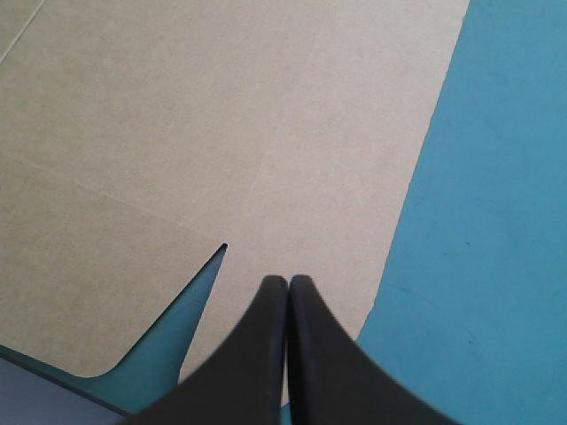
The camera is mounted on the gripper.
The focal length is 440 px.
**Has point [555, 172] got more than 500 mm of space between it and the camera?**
No

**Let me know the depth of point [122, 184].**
Roughly 278 mm

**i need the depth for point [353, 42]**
Roughly 327 mm

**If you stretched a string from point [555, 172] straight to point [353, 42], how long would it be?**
Roughly 174 mm

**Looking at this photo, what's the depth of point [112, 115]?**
Roughly 290 mm

